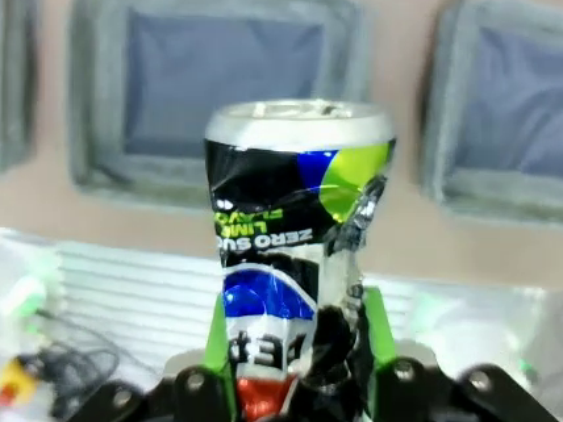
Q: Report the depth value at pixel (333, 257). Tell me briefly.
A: 112 mm from the camera.
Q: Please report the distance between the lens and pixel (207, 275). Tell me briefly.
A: Depth: 751 mm.
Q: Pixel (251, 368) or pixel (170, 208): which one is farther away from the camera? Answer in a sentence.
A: I think pixel (170, 208).
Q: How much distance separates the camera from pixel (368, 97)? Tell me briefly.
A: Roughly 496 mm.
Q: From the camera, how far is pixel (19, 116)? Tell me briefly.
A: Looks like 481 mm.
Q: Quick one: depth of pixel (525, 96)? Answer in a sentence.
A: The depth is 476 mm.
